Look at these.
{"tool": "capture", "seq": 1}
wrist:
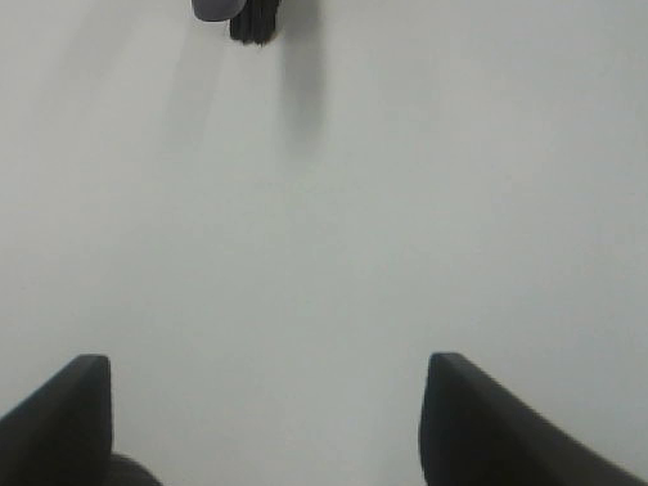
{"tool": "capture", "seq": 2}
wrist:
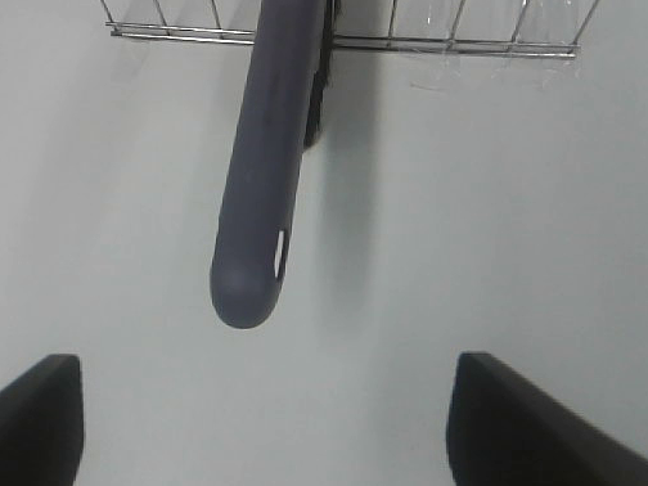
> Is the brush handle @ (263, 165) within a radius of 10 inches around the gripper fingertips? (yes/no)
yes
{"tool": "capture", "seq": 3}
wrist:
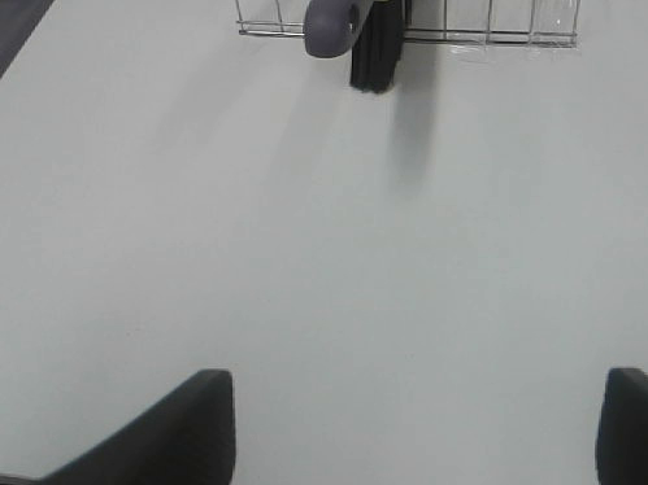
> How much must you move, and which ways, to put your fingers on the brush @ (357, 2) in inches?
left 1.1 / up 2.7 / forward 11.8
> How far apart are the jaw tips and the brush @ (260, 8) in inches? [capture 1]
16.7
